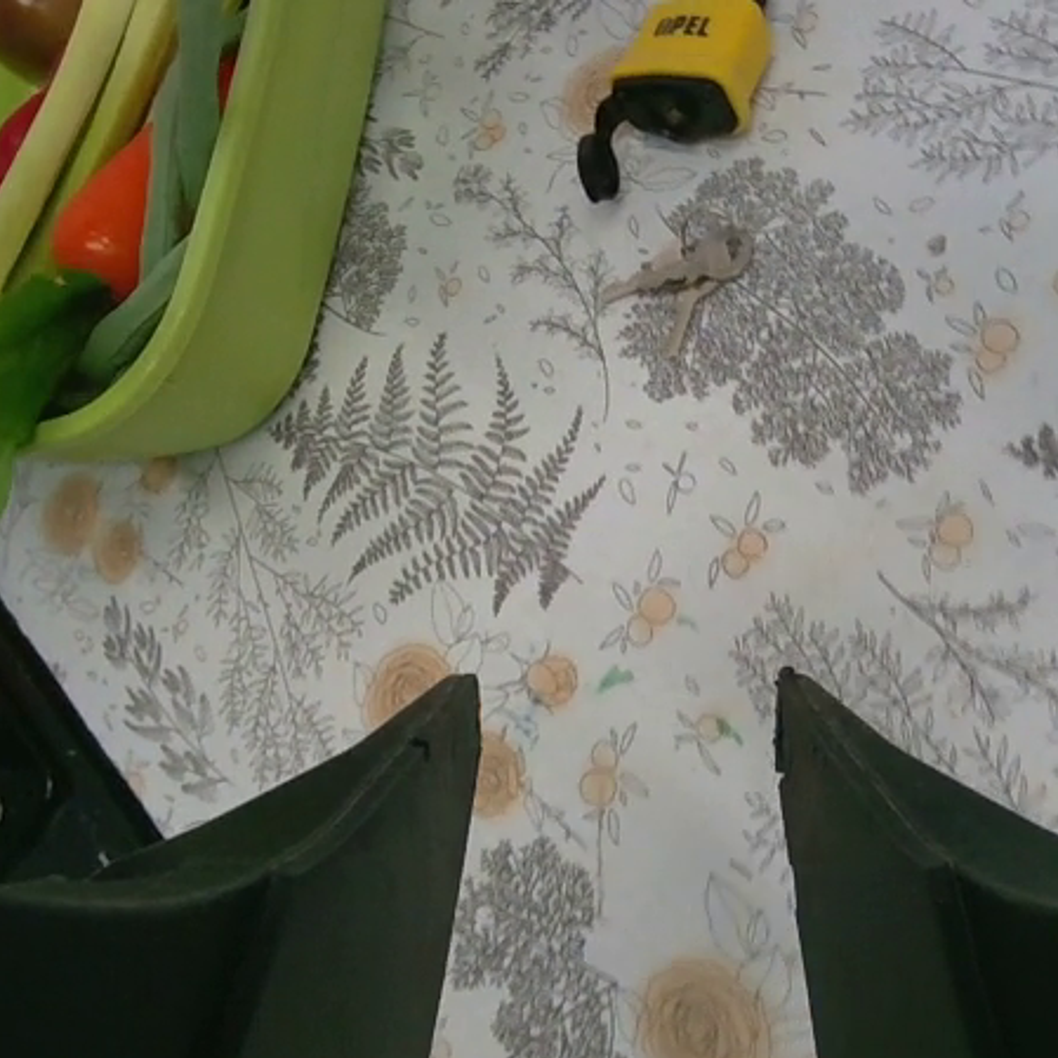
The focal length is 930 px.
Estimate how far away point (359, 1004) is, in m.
0.085
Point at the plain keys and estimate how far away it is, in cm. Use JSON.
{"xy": [682, 265], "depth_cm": 31.5}
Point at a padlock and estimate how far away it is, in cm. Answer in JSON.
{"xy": [693, 48], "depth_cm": 30.2}
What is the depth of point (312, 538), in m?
0.363
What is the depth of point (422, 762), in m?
0.107
